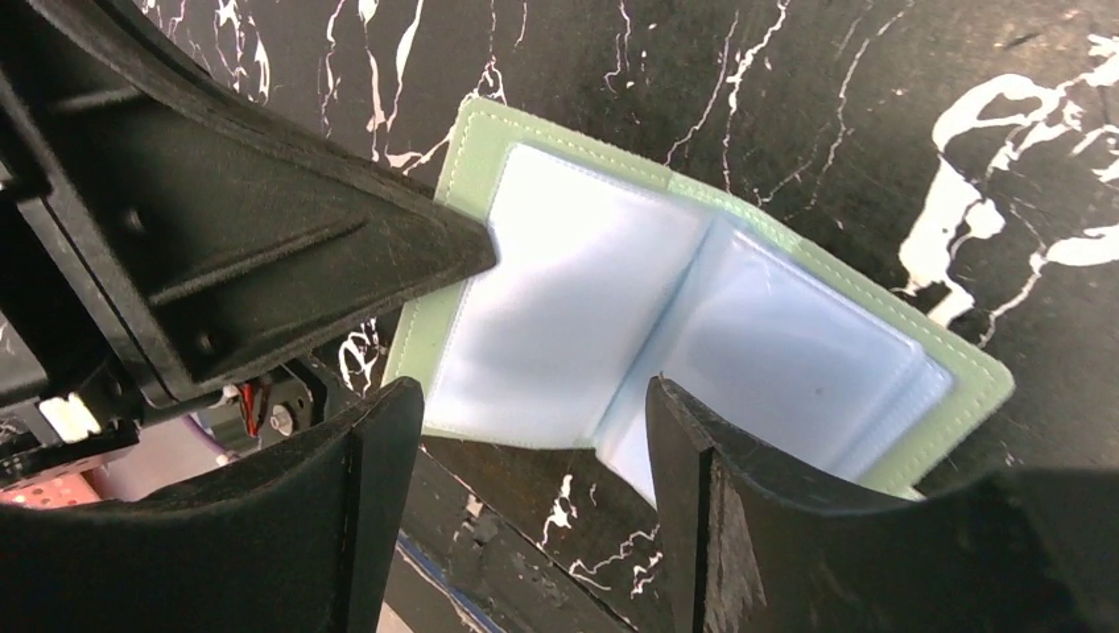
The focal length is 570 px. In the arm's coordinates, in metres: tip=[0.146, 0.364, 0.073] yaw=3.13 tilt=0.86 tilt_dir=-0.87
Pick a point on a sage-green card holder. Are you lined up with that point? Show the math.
Sage-green card holder: pixel (651, 282)
Spot straight below the gripper: (596, 358)
Offset right in the image ≈ 0.015 m
Offset up in the image ≈ 0.025 m
Image right, in the arm's axes = (cos(yaw), sin(yaw)) = (cos(3.13), sin(3.13)) = (-1.000, 0.012)
Image up, in the arm's axes = (-sin(yaw), cos(yaw)) = (-0.012, -1.000)
Move = offset right · image right + offset up · image up = 0.015 · (-1.000, 0.012) + 0.025 · (-0.012, -1.000) = (-0.015, -0.025) m
New position = tip + move = (0.146, 0.364) + (-0.015, -0.025) = (0.131, 0.339) m
Length of the move = √((-0.015)² + (-0.025)²) = 0.029 m
Lined up (within 0.02 m)? 0.029 ≥ 0.02, so no
